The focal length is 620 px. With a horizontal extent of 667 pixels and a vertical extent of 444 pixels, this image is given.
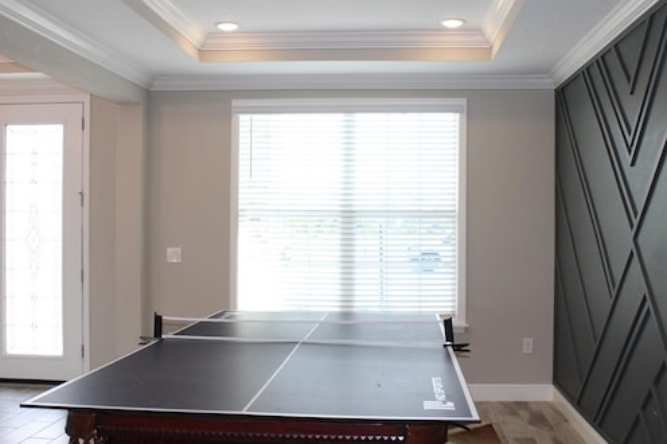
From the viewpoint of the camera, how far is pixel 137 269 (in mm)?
4940

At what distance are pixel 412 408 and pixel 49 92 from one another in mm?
4485

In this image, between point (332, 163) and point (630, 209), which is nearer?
point (630, 209)

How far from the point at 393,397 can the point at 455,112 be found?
3210 mm

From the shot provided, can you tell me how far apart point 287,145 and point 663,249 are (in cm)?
303

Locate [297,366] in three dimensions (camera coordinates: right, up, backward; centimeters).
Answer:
(-14, -59, -254)

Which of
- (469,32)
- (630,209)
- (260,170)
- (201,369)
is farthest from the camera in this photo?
(260,170)

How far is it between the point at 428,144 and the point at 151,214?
2.28 meters

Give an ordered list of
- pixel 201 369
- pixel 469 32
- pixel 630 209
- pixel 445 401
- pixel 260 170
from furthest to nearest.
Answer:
1. pixel 260 170
2. pixel 469 32
3. pixel 630 209
4. pixel 201 369
5. pixel 445 401

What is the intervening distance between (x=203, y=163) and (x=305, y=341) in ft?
7.89

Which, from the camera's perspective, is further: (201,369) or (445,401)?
(201,369)

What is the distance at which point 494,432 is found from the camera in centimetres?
397

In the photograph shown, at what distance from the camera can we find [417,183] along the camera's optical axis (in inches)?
194

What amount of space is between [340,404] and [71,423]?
2.88ft

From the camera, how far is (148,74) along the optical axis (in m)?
4.86

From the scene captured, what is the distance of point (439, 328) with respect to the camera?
3406 mm

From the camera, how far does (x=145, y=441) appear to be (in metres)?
2.20

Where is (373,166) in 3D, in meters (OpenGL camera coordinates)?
(0.32, 0.44, -4.96)

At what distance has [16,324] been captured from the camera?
17.5 feet

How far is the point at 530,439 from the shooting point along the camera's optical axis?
152 inches

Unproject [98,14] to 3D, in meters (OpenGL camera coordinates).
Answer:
(-1.27, 1.13, -3.47)

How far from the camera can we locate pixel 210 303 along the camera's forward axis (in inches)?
197

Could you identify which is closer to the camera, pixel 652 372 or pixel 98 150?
pixel 652 372
